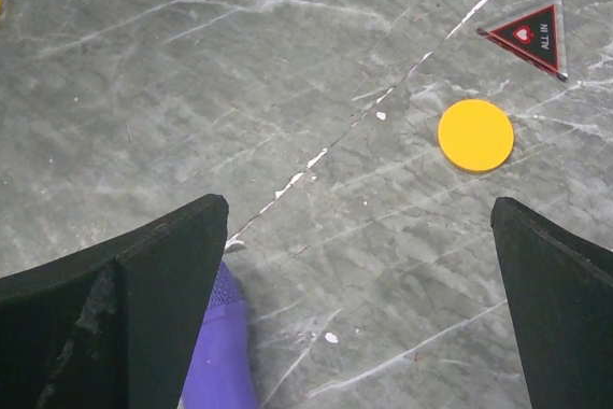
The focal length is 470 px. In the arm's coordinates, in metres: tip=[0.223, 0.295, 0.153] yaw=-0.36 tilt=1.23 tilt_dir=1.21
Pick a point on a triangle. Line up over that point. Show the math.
Triangle: pixel (529, 34)
Going straight down, the gripper lands at: (368, 263)
Error right in the picture ≈ 0.115 m
Error up in the picture ≈ 0.161 m
Picture right, in the arm's axes = (cos(yaw), sin(yaw)) = (cos(-0.36), sin(-0.36)) = (0.936, -0.352)
Picture up, in the arm's axes = (-sin(yaw), cos(yaw)) = (0.352, 0.936)
Move = error right × picture right + error up × picture up = 0.115 × (0.936, -0.352) + 0.161 × (0.352, 0.936) = (0.164, 0.110) m
Goal = tip + move = (0.223, 0.295) + (0.164, 0.110) = (0.387, 0.405) m
Length of the move = √(0.164² + 0.110²) = 0.197 m
Already lined up (within 0.02 m)? 0.197 ≥ 0.02, so no
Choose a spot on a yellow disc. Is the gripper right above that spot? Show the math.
Yellow disc: pixel (475, 135)
Going straight down, the gripper lands at: (368, 263)
Error right in the picture ≈ 0.071 m
Error up in the picture ≈ 0.082 m
Picture right, in the arm's axes = (cos(yaw), sin(yaw)) = (cos(-0.36), sin(-0.36)) = (0.936, -0.352)
Picture up, in the arm's axes = (-sin(yaw), cos(yaw)) = (0.352, 0.936)
Move = error right × picture right + error up × picture up = 0.071 × (0.936, -0.352) + 0.082 × (0.352, 0.936) = (0.095, 0.052) m
Goal = tip + move = (0.223, 0.295) + (0.095, 0.052) = (0.318, 0.347) m
Length of the move = √(0.095² + 0.052²) = 0.108 m
Lined up (within 0.02 m)? 0.108 ≥ 0.02, so no
